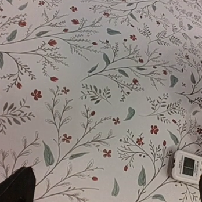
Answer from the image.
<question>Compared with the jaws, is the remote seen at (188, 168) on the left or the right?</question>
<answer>right</answer>
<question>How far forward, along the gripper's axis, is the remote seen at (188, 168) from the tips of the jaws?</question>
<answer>approximately 0.135 meters</answer>
